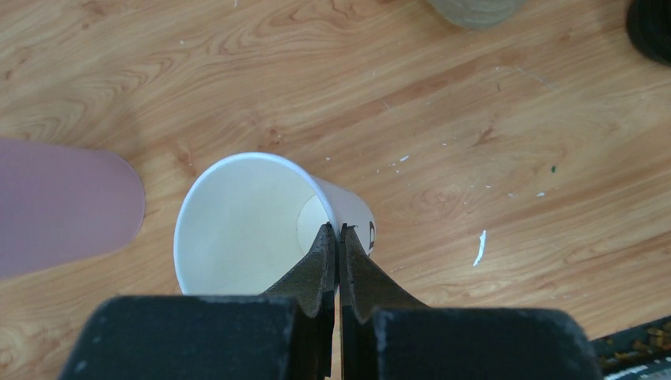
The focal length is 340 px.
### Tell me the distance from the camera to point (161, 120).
33.4 centimeters.

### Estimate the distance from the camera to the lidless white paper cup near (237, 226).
The lidless white paper cup near (237, 226) sits about 18.5 centimeters away.

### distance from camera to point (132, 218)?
Its depth is about 32.2 centimeters.

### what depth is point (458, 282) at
31.1 centimeters from the camera.

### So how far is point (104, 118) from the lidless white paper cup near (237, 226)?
Around 25.5 centimeters, point to point.

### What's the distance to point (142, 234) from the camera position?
Roughly 33.6 centimeters.

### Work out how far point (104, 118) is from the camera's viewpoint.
It's roughly 33.9 centimeters from the lens.

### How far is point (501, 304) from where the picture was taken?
Roughly 30.8 centimeters.

